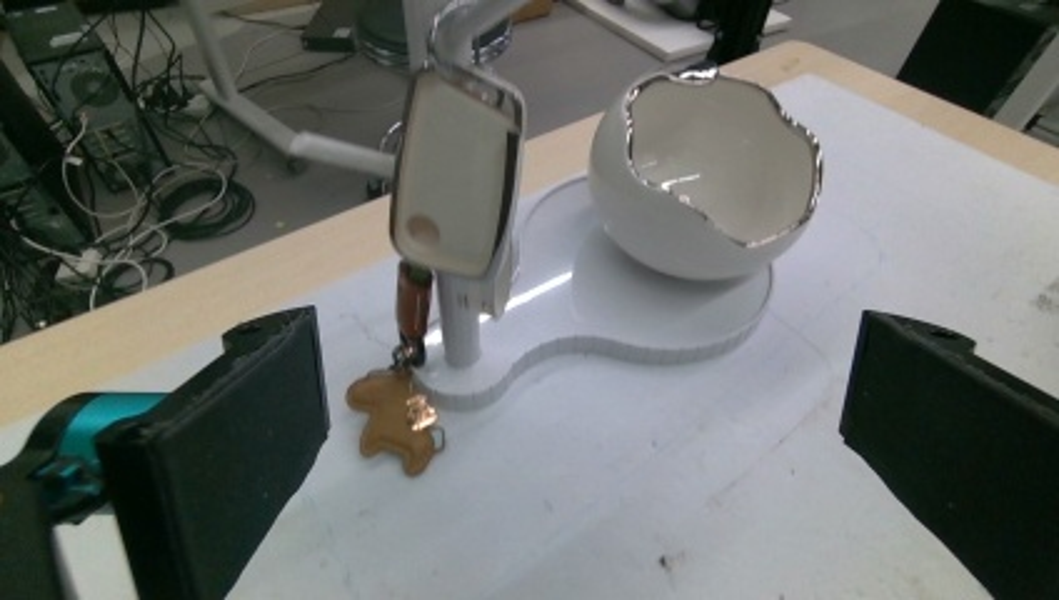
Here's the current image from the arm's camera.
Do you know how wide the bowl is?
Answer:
12.3 cm
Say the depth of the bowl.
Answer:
36.3 cm
